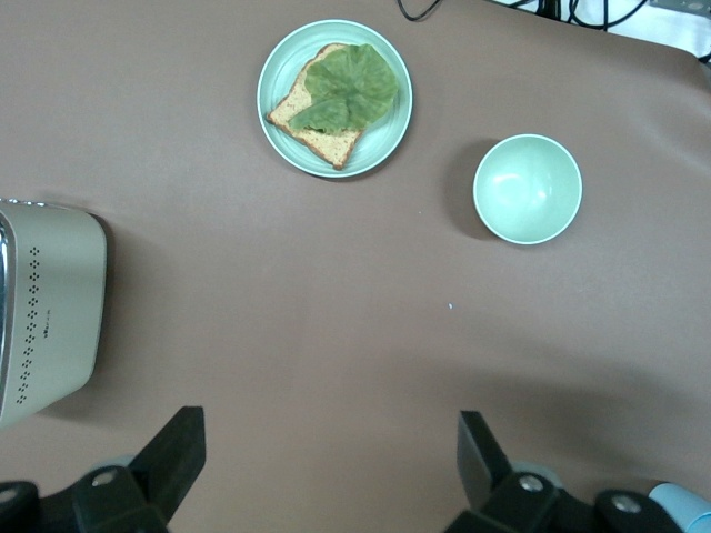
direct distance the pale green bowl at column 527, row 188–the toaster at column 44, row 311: 60cm
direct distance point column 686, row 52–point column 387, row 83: 40cm
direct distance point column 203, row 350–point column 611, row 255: 58cm
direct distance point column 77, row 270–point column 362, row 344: 37cm
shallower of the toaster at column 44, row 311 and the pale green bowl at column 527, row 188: The toaster
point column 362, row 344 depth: 60cm
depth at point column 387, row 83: 54cm
